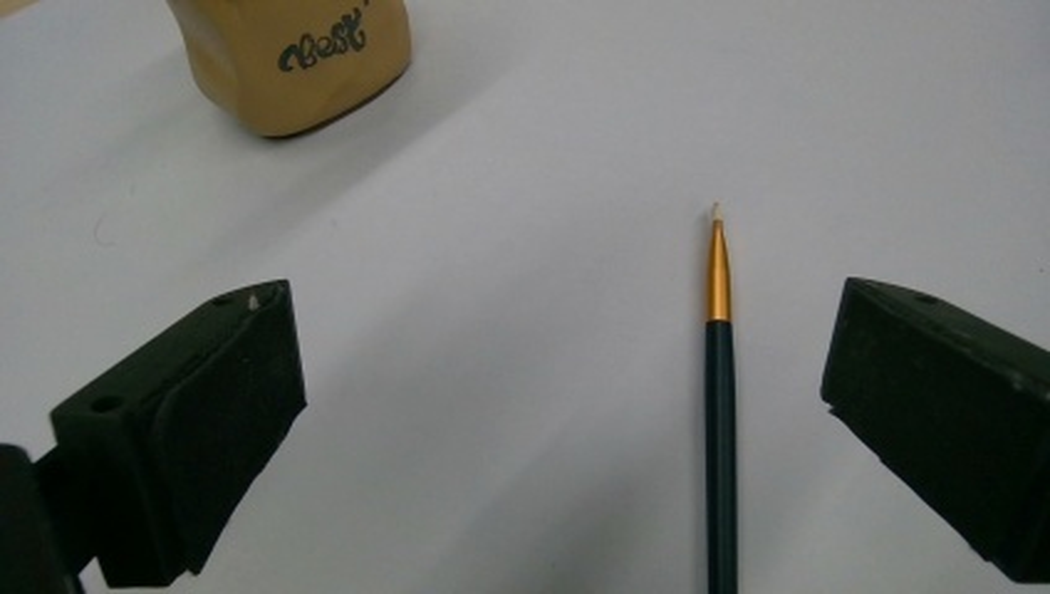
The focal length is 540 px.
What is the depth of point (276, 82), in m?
0.186
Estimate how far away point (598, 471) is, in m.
0.140
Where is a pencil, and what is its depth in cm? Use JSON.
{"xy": [719, 382], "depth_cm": 14.7}
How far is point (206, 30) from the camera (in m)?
0.171
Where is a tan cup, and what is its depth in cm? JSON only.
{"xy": [293, 58], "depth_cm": 18.2}
